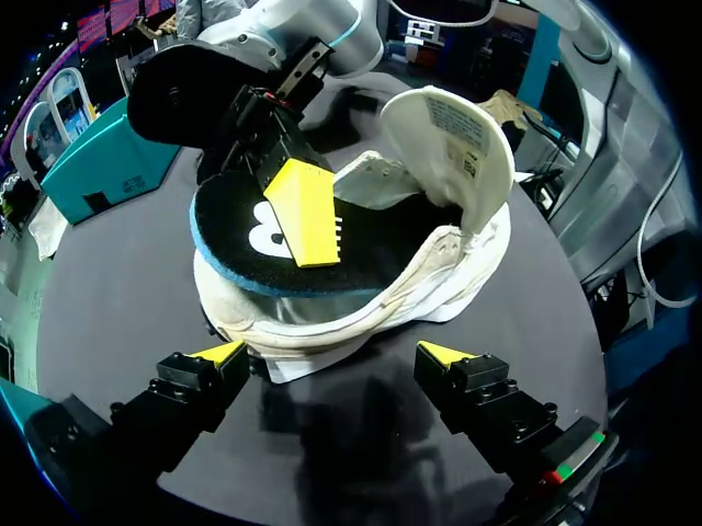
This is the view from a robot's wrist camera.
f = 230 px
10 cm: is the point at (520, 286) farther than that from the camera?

Yes

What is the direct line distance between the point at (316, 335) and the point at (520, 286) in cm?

24.7 cm

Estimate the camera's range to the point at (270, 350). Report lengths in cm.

10.6 cm

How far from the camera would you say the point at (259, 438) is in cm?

13.4 cm

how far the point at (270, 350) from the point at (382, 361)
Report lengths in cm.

10.3 cm

